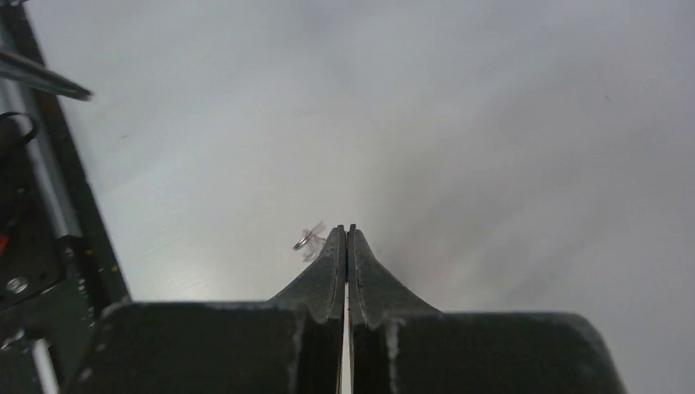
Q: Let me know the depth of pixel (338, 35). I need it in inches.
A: It's roughly 15.9 inches from the lens.
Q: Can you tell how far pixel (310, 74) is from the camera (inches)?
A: Roughly 15.5 inches.
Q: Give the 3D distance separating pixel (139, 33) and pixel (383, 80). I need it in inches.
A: It's about 11.6 inches.
